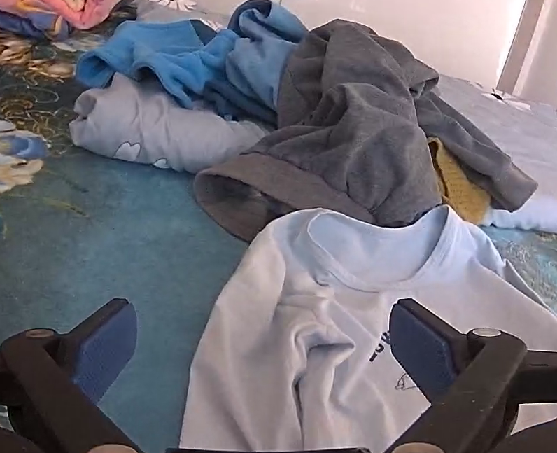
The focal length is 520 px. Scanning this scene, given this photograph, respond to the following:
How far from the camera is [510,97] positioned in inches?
63.08

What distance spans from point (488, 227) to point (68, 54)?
78.6 cm

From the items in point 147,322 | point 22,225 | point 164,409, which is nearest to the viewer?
point 164,409

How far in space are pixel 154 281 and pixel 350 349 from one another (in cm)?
16.9

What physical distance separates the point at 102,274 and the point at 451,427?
0.375 meters

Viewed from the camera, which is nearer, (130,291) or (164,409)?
(164,409)

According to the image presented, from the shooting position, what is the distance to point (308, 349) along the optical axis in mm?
349

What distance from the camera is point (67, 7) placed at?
0.942m

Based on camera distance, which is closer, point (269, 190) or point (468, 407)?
point (468, 407)

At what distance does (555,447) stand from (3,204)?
0.490m

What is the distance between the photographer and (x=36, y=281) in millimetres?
372

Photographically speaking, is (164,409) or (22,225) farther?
(22,225)

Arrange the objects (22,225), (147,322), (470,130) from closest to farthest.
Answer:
1. (147,322)
2. (22,225)
3. (470,130)

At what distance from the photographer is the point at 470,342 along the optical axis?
0.334ft

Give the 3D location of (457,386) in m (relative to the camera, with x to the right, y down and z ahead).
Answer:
(0.029, 0.027, 0.080)

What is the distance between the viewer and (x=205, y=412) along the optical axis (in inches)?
11.92

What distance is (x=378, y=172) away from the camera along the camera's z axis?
505mm

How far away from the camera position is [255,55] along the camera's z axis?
616 mm

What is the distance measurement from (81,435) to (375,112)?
1.536ft

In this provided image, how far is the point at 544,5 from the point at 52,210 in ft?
12.638

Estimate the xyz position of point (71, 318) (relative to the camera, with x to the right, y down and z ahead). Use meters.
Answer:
(-0.147, 0.068, 0.350)

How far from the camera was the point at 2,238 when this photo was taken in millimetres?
404

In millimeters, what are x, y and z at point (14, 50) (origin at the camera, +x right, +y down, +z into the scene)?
(-483, -312, 827)
